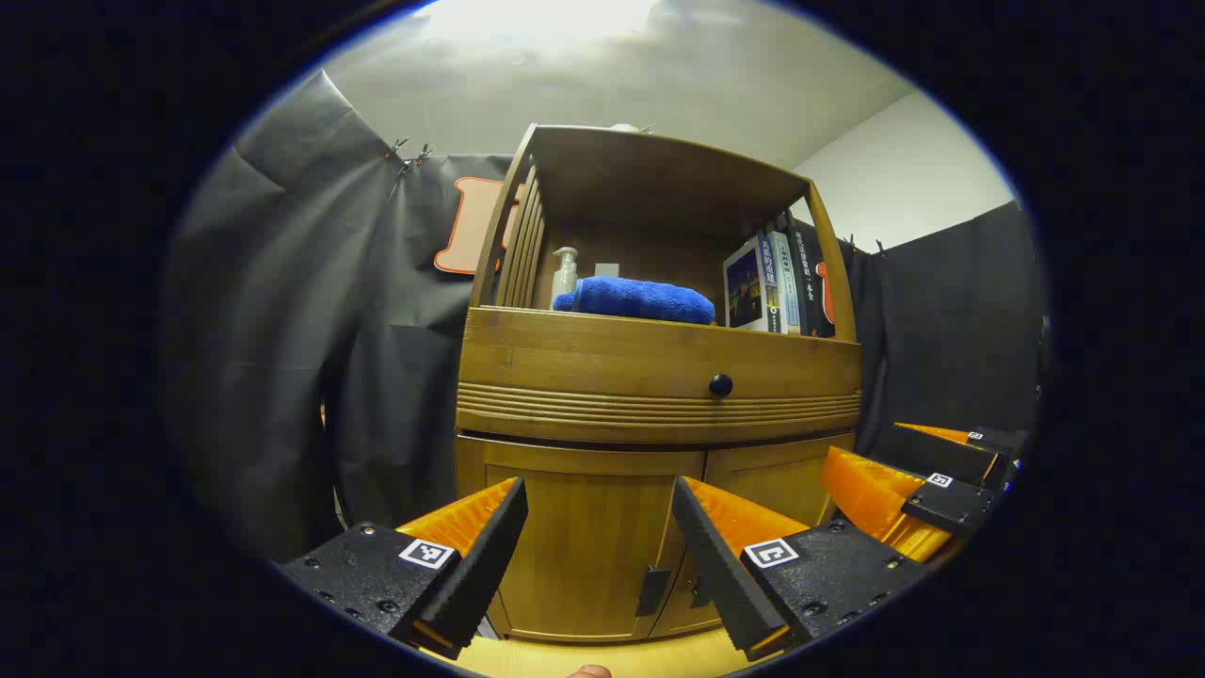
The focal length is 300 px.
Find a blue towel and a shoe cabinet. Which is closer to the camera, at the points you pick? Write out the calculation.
Blue towel: pixel (635, 299), depth ~ 33.8 cm
Shoe cabinet: pixel (650, 377), depth ~ 29.4 cm
Depths: 29.4 < 33.8
Closer: shoe cabinet
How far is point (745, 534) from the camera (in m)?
0.08
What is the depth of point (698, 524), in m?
0.10
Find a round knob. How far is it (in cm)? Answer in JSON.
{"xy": [720, 384], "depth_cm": 28.8}
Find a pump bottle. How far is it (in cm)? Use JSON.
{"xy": [564, 275], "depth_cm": 55.8}
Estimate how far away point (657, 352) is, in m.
0.30
